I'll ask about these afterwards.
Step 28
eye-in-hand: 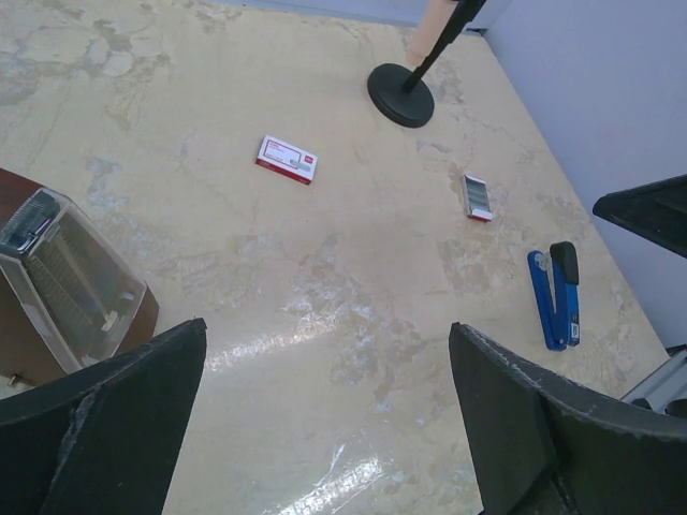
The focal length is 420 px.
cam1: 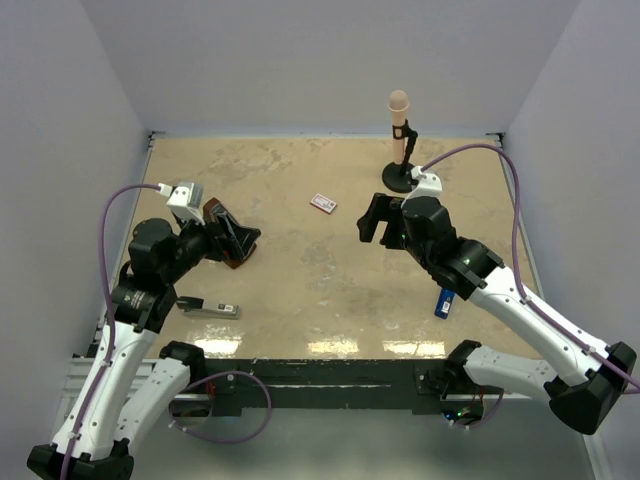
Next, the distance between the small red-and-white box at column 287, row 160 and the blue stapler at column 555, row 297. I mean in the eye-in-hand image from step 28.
409 mm

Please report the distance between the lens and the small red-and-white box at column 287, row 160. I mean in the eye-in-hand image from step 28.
493 mm

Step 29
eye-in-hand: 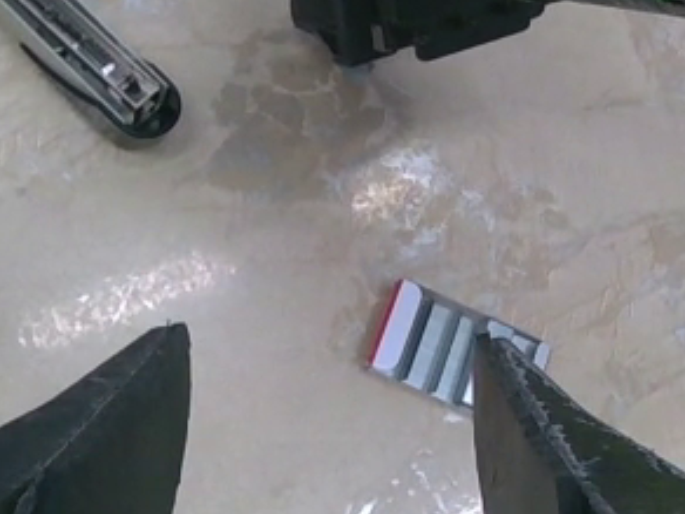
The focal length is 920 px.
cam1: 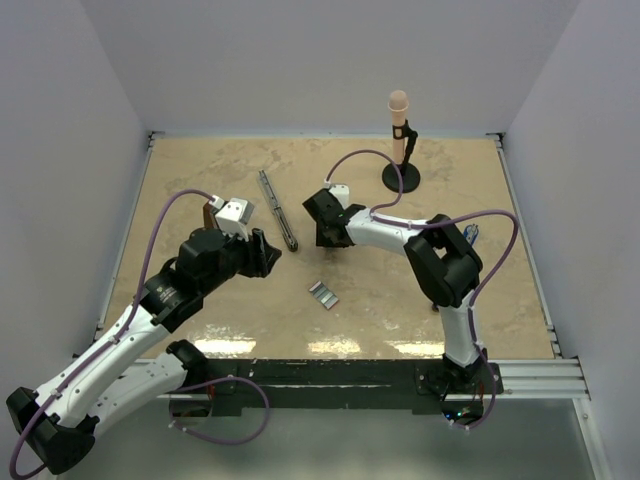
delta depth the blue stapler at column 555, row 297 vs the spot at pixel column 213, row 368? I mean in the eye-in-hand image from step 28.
207 mm

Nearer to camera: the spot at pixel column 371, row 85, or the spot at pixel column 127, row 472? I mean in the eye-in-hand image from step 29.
the spot at pixel column 127, row 472

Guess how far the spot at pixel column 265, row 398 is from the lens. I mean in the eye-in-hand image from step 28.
384 mm

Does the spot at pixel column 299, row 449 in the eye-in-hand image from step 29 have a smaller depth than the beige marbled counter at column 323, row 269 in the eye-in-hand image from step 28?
yep

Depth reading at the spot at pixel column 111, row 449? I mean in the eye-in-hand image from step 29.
104 mm

